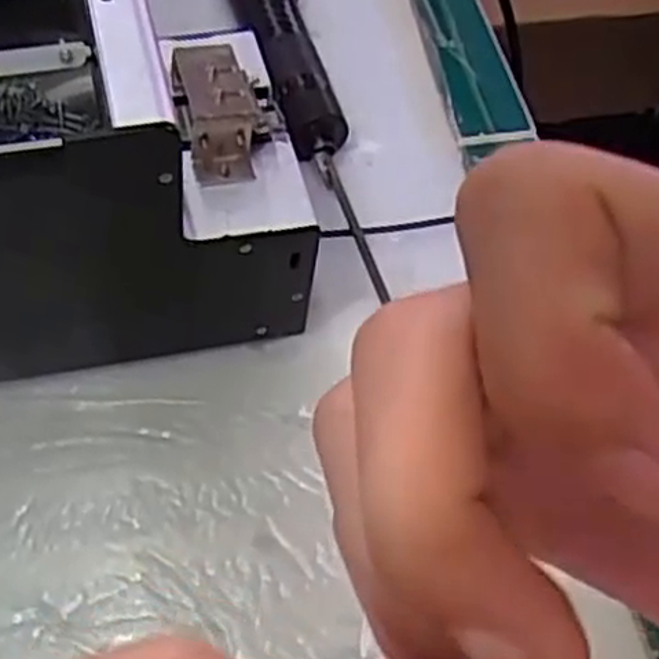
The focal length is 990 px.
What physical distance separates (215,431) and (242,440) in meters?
0.012

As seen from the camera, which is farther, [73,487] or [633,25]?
[633,25]

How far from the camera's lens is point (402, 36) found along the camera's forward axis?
577 millimetres

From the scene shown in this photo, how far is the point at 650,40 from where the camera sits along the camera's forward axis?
112.6 centimetres

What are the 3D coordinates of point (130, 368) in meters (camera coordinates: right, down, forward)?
(-0.088, 0.017, 0.429)

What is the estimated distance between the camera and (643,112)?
1.255 metres

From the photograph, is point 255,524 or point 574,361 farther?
point 255,524

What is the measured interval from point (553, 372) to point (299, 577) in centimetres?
30.0

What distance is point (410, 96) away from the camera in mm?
545

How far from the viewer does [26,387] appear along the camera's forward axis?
42.0 cm

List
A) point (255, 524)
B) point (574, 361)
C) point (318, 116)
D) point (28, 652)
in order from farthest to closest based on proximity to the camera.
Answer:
1. point (318, 116)
2. point (255, 524)
3. point (28, 652)
4. point (574, 361)

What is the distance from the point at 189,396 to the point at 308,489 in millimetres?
67

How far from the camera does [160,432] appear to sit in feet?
1.368

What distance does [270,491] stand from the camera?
1.331ft

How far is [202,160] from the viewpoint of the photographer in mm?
400

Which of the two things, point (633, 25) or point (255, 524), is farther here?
point (633, 25)

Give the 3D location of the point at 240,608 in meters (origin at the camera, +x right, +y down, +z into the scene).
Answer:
(-0.034, 0.106, 0.380)

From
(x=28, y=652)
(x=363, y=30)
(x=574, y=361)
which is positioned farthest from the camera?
(x=363, y=30)

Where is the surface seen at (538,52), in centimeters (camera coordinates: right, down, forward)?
(23.2, -31.0, 112.1)

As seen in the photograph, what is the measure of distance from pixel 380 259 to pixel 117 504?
17.5cm

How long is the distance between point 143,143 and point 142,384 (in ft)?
0.440

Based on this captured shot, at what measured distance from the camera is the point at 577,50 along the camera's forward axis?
3.694ft

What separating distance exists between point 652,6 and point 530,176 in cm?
119.5
